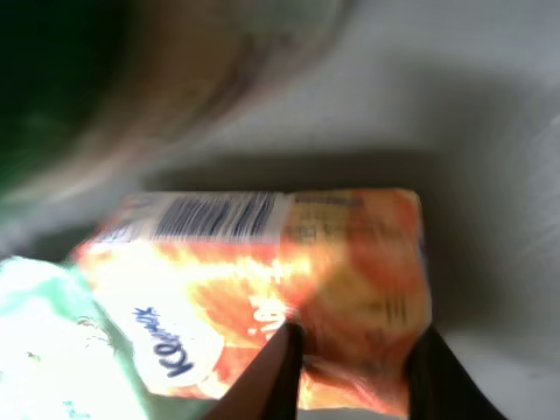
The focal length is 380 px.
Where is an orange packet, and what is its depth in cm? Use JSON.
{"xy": [210, 266], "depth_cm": 7.6}
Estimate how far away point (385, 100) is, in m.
0.079
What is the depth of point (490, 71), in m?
0.073
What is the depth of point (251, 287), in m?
0.076
